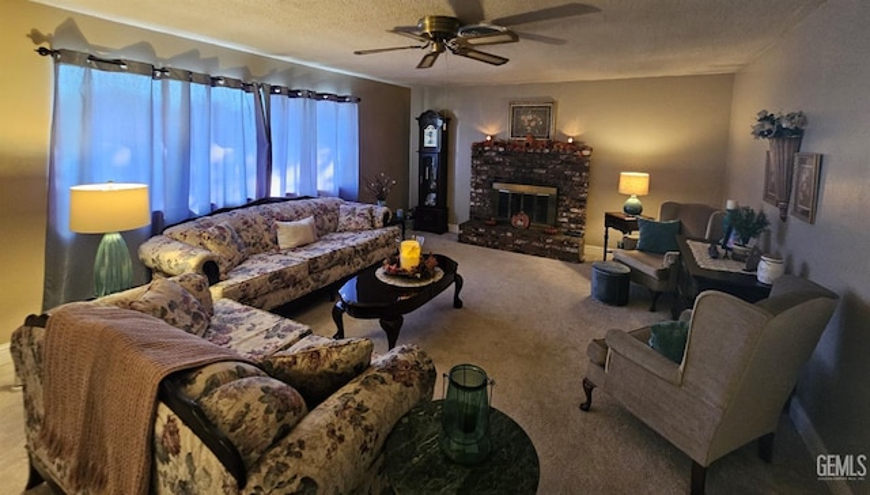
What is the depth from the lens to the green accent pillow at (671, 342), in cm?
217.6
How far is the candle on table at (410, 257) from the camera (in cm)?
356.2
